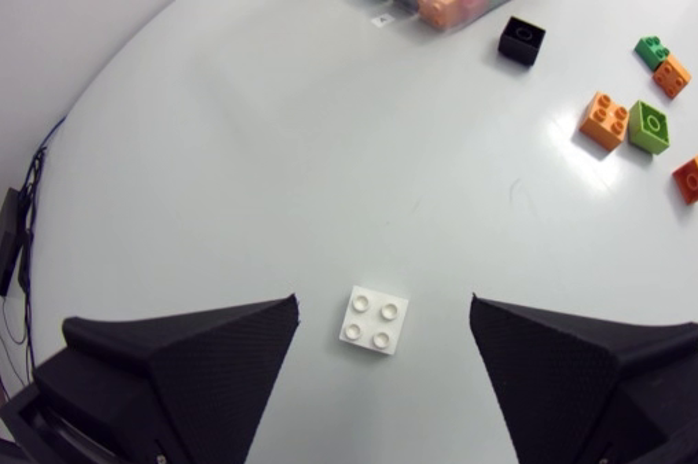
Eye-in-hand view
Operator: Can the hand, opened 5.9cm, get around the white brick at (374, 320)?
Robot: Yes
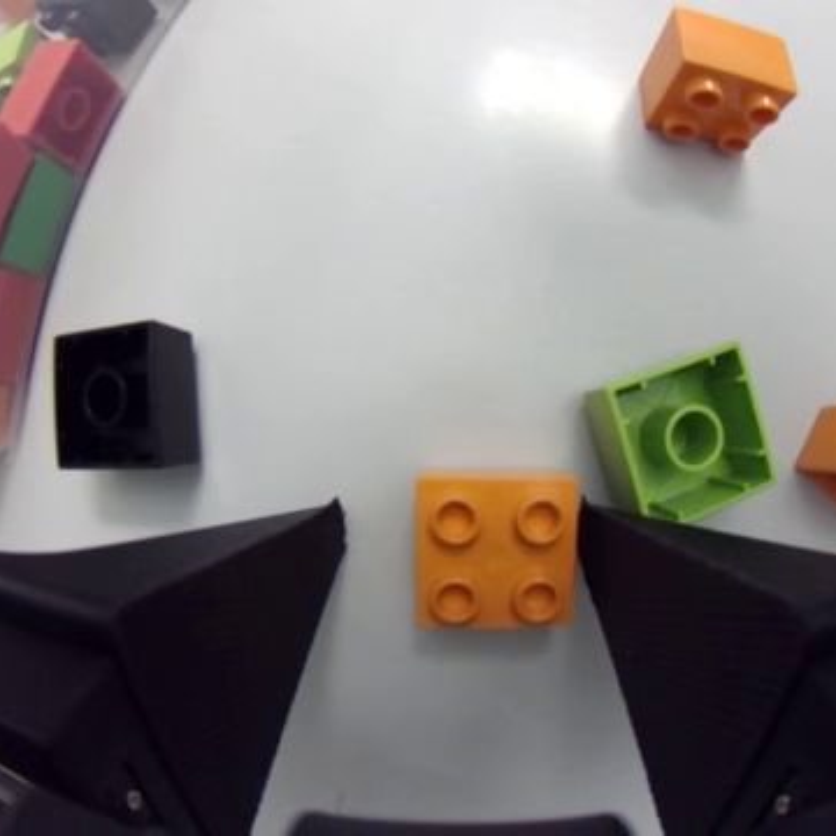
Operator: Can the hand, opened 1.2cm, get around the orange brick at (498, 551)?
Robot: No
